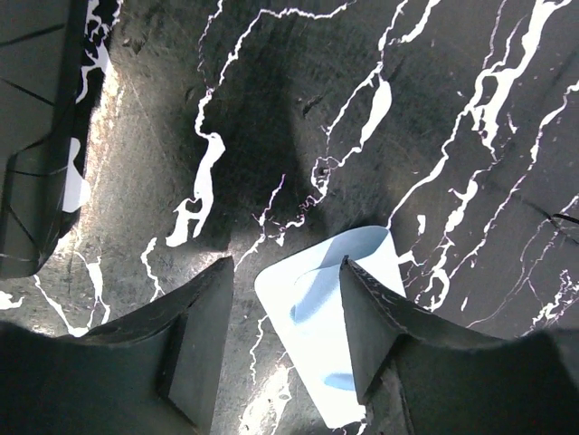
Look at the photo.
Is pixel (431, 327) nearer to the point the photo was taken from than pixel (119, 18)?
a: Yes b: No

a: Yes

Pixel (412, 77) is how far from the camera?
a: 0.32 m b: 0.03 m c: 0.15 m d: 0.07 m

c: 0.15 m

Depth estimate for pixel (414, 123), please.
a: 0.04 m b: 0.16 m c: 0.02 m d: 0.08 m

b: 0.16 m

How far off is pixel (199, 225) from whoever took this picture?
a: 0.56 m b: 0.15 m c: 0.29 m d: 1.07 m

b: 0.15 m

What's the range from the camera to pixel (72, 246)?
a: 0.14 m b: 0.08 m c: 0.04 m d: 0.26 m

a: 0.14 m

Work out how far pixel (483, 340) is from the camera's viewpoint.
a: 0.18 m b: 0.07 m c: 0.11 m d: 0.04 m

b: 0.07 m

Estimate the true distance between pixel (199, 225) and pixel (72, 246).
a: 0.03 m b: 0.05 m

b: 0.05 m

